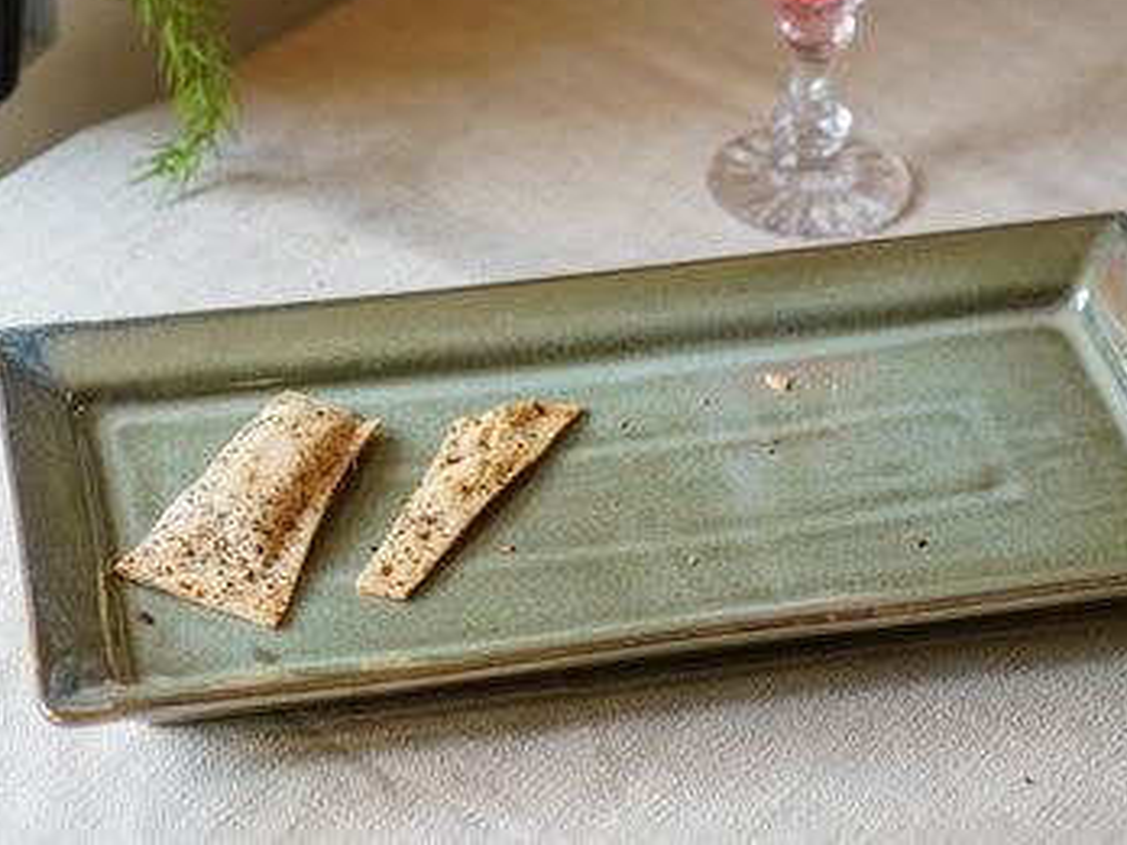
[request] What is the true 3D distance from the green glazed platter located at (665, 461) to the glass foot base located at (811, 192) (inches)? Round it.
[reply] It comes to 6 in.
